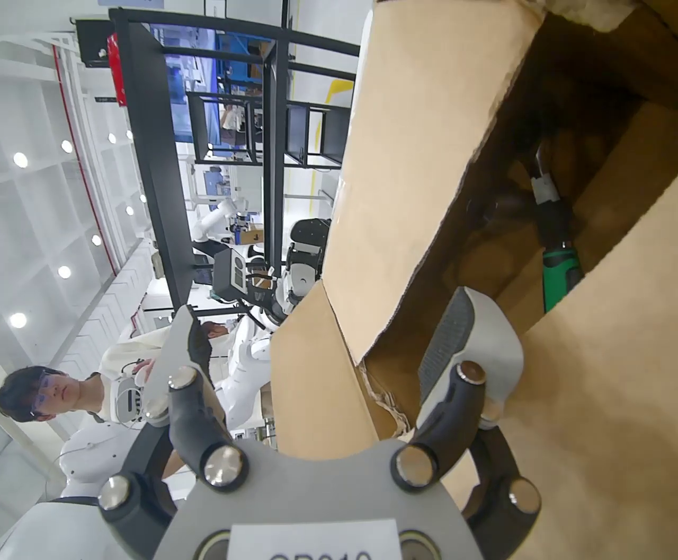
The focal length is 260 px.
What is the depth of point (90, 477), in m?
0.432
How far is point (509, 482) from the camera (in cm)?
6.1
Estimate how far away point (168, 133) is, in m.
0.719
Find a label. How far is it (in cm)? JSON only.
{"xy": [375, 539], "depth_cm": 5.3}
